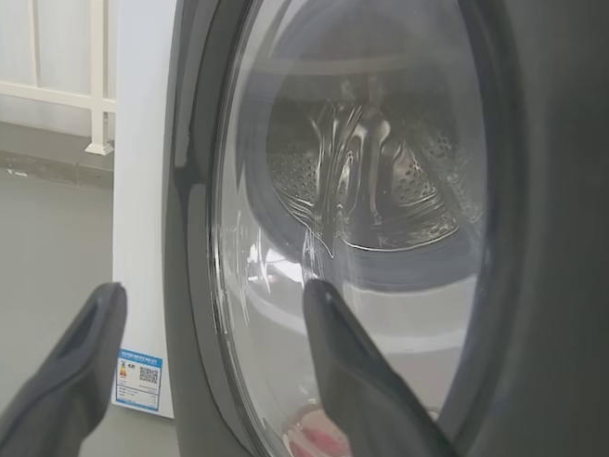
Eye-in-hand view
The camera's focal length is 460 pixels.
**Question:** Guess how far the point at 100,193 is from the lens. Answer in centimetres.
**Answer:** 108 centimetres

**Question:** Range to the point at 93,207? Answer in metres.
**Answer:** 1.02 metres

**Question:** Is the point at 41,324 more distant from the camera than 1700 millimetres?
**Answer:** no

